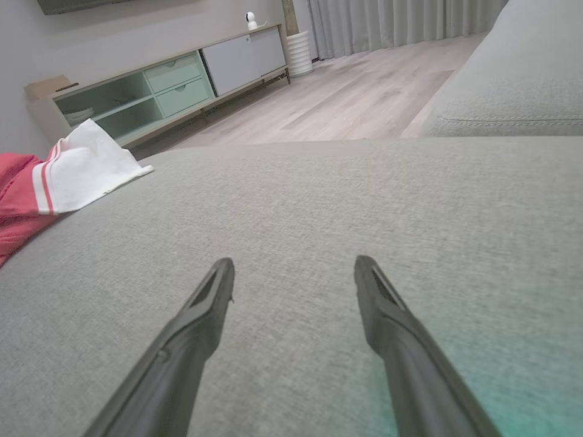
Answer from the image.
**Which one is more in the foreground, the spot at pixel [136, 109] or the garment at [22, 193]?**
The garment at [22, 193] is closest.

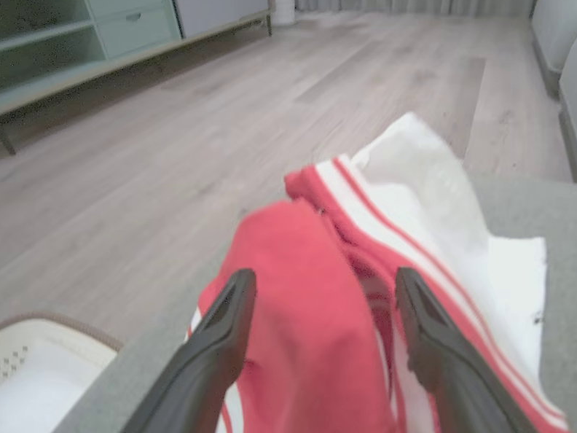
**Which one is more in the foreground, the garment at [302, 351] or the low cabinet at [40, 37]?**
The garment is closest.

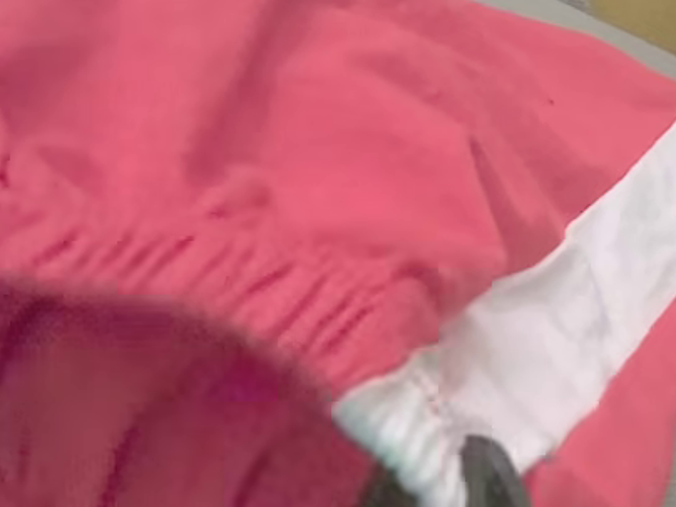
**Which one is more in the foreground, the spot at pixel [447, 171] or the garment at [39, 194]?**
The garment at [39, 194] is closest.

